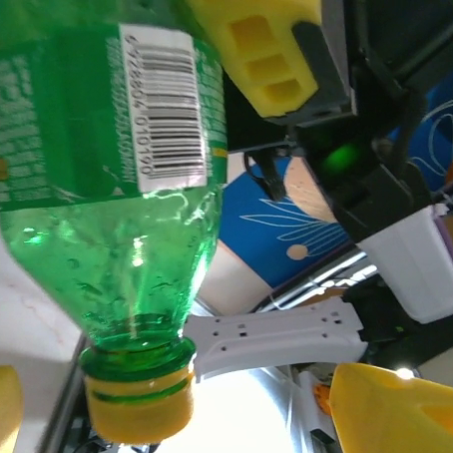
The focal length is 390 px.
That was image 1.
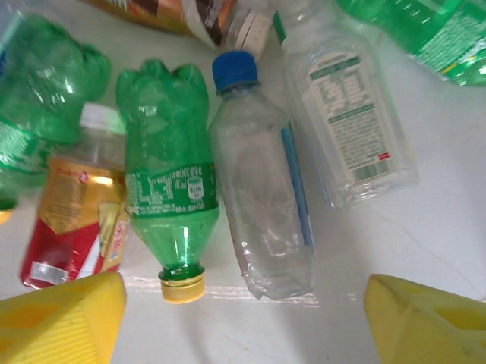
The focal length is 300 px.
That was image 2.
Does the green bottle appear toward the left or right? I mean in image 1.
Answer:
Left
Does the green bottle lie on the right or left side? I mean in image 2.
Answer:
Left
